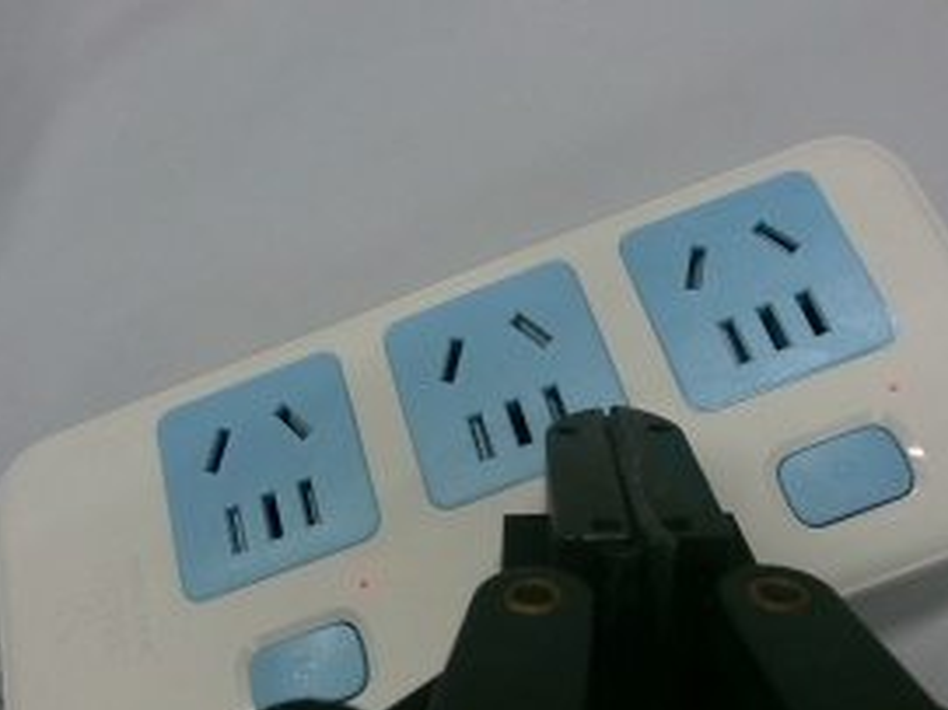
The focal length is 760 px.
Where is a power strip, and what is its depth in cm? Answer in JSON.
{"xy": [250, 529], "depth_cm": 12.0}
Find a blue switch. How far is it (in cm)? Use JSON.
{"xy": [841, 477], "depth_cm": 10.9}
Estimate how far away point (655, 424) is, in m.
0.109
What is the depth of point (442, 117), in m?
0.180
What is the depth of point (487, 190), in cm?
17.1
